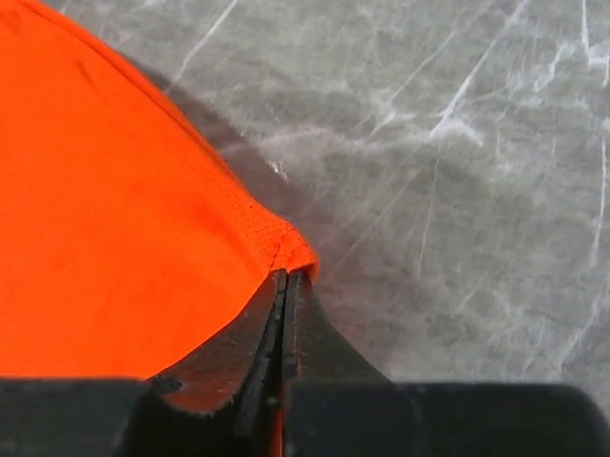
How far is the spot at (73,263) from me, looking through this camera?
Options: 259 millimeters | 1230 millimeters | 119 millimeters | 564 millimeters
259 millimeters
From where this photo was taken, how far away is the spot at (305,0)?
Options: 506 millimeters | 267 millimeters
267 millimeters
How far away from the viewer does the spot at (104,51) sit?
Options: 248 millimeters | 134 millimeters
248 millimeters
